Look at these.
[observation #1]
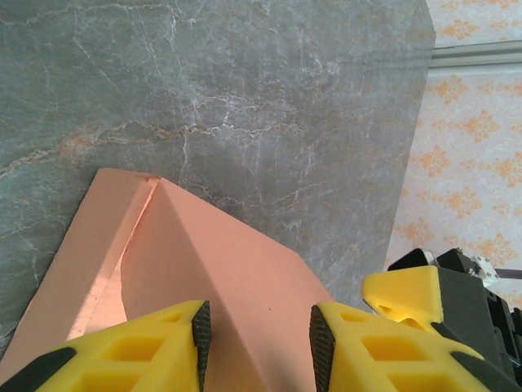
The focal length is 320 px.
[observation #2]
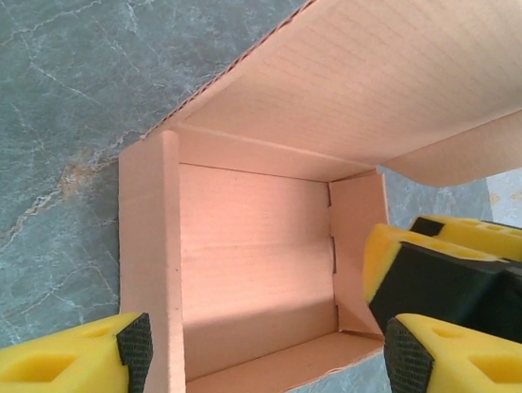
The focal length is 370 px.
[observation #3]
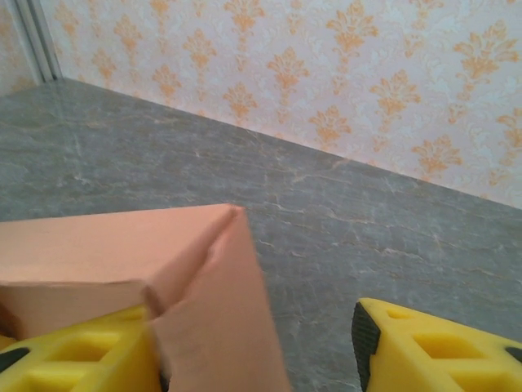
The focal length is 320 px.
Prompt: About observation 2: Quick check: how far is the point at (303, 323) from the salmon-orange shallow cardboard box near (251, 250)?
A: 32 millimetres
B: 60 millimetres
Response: B

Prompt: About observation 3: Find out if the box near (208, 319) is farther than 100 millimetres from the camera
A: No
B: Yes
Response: A

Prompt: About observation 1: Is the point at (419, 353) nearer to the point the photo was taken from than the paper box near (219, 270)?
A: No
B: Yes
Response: B

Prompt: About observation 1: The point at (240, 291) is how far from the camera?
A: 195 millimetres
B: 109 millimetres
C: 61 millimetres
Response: B

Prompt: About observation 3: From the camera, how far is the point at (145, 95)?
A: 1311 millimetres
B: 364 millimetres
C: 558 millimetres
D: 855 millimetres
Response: C

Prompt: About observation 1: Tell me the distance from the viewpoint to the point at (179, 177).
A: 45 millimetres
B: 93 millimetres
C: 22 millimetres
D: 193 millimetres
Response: D

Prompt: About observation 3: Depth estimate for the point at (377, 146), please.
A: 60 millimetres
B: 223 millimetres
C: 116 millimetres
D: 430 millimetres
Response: D

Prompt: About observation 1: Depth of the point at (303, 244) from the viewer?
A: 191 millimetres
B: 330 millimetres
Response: B

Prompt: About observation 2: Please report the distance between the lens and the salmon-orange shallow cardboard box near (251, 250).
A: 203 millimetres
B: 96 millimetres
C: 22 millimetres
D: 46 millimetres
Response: A

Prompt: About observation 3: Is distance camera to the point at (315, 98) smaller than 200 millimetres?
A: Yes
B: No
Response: B

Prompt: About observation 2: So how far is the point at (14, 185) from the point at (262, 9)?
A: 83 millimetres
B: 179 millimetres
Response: B

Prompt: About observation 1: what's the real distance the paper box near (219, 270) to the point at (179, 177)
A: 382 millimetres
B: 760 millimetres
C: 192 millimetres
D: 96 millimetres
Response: D

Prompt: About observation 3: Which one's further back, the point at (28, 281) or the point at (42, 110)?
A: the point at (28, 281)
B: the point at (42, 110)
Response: B

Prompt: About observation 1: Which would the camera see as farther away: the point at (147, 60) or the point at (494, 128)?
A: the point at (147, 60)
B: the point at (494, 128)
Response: B

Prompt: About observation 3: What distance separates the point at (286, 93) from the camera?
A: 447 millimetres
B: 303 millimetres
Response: A

